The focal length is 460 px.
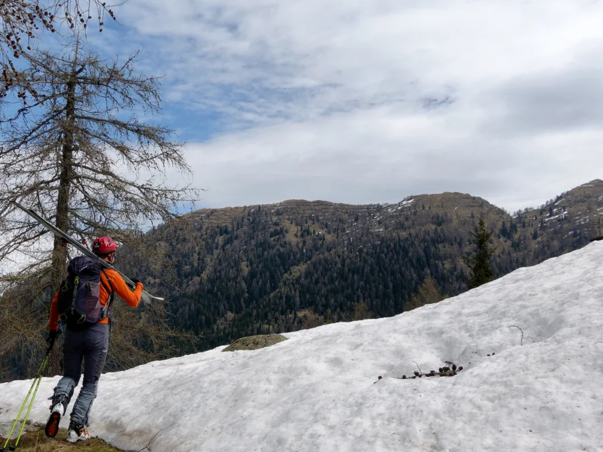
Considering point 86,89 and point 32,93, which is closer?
point 32,93

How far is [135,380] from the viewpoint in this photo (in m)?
10.2

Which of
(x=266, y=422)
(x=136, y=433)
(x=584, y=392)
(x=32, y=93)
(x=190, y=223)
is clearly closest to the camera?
(x=32, y=93)

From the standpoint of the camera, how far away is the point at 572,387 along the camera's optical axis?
15.5 ft

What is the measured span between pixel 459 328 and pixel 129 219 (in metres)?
9.93

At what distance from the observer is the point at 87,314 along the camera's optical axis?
21.8 ft

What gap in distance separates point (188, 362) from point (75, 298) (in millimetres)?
6984

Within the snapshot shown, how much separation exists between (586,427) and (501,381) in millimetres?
1050

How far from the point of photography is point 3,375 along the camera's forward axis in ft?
43.4

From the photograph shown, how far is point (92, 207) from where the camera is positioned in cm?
1317

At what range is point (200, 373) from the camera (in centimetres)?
881

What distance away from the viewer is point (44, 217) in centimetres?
1265

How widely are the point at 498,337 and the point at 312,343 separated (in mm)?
3435

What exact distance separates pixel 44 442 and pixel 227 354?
4.35 m

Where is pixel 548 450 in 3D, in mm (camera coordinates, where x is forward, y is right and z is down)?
(4047, 2052, 1888)

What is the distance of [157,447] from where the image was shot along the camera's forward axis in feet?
21.0

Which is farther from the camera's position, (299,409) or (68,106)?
(68,106)

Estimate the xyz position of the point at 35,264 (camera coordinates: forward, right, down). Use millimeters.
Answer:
(12818, -7834, 1146)

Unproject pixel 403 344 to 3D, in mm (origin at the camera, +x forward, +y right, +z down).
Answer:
(7703, 1641, 1952)

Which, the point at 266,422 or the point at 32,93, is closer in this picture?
the point at 32,93

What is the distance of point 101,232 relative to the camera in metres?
13.2

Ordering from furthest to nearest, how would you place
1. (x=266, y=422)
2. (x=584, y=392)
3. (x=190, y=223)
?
(x=190, y=223), (x=266, y=422), (x=584, y=392)

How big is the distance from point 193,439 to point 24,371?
39.5 ft
